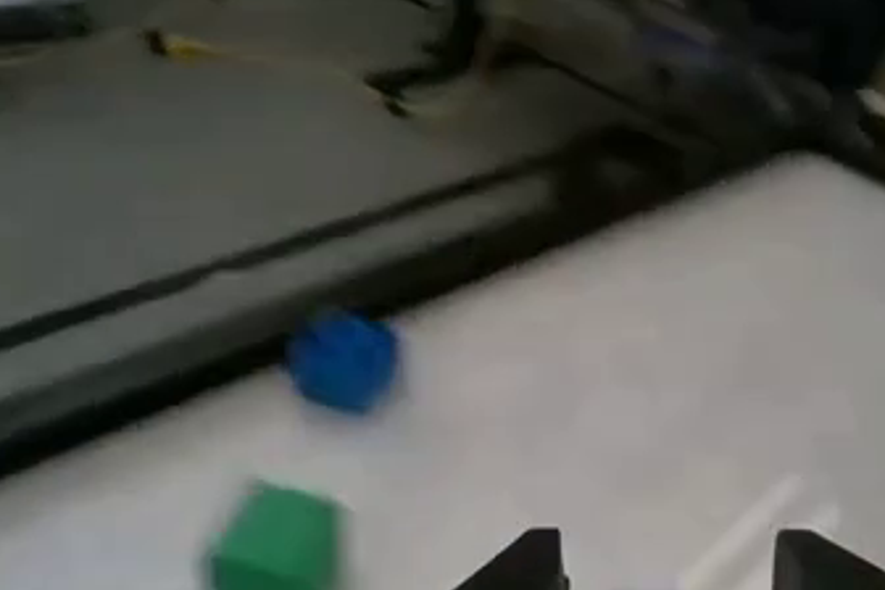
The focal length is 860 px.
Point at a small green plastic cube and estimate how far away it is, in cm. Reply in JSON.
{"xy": [275, 549], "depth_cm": 23.5}
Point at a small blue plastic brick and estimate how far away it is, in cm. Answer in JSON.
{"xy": [343, 351], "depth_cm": 31.9}
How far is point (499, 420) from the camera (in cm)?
33.7
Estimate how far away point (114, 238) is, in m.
1.865
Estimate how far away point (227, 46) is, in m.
2.725
